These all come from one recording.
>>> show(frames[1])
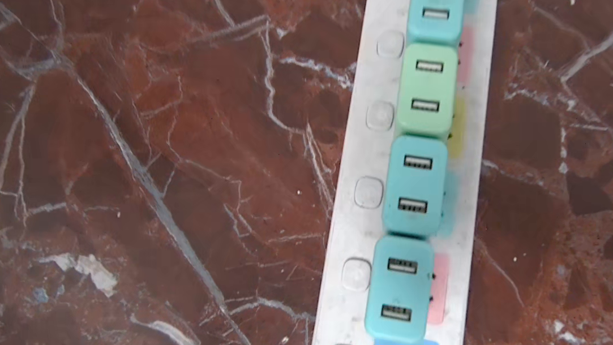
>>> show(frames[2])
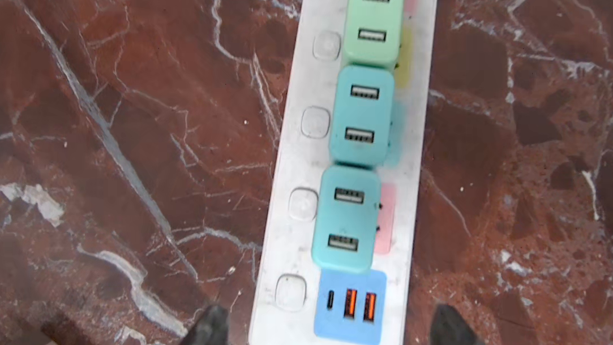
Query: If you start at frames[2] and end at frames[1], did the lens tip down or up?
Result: up
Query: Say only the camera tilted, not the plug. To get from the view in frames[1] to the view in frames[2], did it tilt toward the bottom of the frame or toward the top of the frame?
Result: toward the bottom of the frame
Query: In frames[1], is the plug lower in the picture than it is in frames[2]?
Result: yes
